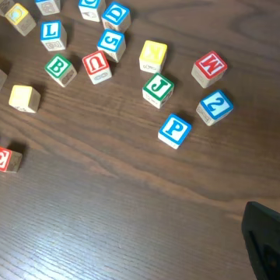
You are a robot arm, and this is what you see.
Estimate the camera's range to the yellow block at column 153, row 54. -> around 33.3 cm
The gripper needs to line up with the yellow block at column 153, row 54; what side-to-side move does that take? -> 6.1 cm right
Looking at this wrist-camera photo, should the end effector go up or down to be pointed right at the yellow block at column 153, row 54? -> up
